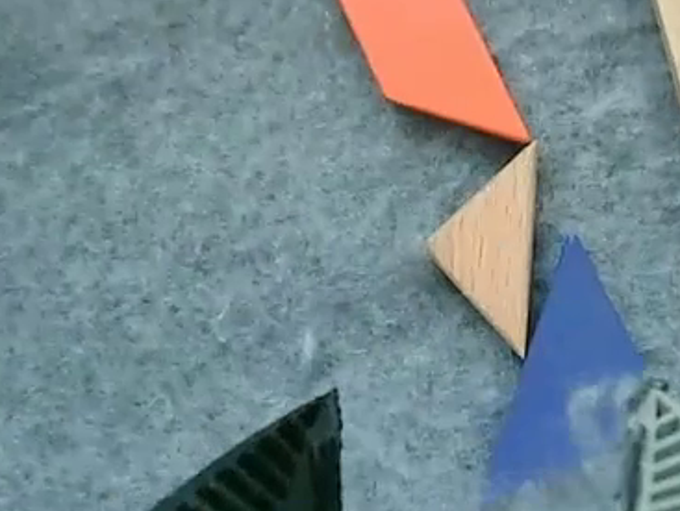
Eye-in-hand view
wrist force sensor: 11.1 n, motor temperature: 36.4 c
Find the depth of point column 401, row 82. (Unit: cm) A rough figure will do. 19
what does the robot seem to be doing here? arranging flat shape pieces
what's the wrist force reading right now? the wrist force is reading 11.1 n.
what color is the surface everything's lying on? it's a mottled bluish grey.
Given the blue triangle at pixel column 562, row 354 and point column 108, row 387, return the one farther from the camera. point column 108, row 387
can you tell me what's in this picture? a few flat geometric pieces, including an orange one, a plain wooden triangle and a blue pointed one, lie on a grey fabric-like surface, with dark and light ribbed gripper tips at the bottom.
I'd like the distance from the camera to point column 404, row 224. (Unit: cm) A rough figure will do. 20
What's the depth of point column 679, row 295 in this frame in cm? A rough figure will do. 18
